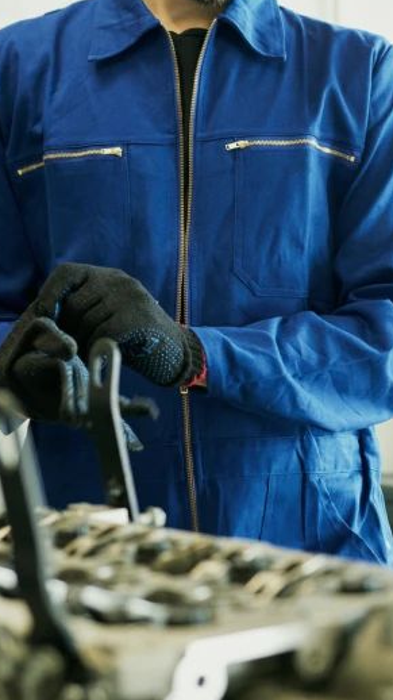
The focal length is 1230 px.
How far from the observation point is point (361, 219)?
1560mm

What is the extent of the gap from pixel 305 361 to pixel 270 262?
0.17 metres

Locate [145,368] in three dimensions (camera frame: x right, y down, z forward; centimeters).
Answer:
(-5, 2, 128)

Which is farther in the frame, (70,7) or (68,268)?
(70,7)

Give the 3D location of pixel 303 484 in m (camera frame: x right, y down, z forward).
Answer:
(0.13, 0.17, 1.53)

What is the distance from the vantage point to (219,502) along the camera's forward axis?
1520 millimetres

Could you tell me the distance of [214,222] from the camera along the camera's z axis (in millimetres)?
1547

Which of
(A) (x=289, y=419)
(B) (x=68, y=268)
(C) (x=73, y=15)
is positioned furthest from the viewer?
(C) (x=73, y=15)

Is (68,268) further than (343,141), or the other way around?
(343,141)

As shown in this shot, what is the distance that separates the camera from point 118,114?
159 cm

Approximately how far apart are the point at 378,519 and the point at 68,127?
644 millimetres

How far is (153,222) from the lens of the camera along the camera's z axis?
1.56 meters

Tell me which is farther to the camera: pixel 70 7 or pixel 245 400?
pixel 70 7

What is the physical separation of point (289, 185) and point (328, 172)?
7 centimetres

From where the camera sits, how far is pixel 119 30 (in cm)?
161

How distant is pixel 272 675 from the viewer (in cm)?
62

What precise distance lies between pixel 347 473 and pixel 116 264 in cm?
40

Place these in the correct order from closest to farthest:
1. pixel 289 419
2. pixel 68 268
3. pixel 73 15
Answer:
pixel 68 268 → pixel 289 419 → pixel 73 15

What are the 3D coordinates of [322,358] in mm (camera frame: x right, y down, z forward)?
(147, 10, 1440)

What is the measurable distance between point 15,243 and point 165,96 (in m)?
0.28

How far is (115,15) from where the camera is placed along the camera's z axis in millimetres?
1631

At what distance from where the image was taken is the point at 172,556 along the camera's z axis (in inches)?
29.7

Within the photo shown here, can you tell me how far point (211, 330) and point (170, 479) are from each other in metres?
0.24
